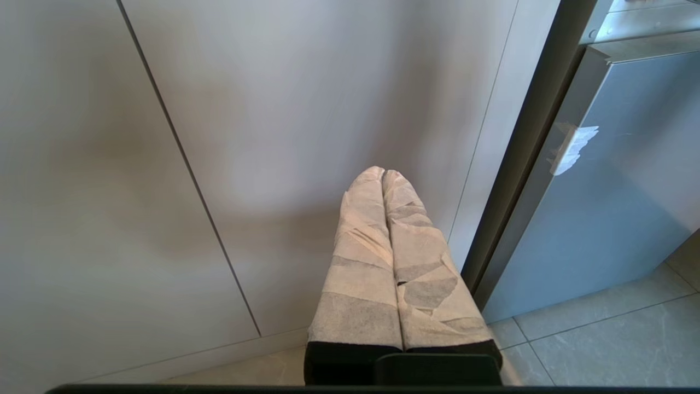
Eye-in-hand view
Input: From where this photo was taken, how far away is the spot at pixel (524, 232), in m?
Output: approx. 0.697 m
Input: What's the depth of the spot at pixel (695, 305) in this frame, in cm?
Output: approx. 106.4 cm
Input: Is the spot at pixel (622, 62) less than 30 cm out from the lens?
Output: no
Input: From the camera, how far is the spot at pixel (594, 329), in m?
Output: approx. 1.020 m
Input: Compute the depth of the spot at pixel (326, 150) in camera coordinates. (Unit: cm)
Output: approx. 53.2 cm
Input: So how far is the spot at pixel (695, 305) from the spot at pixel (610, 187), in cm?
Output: approx. 75.6 cm
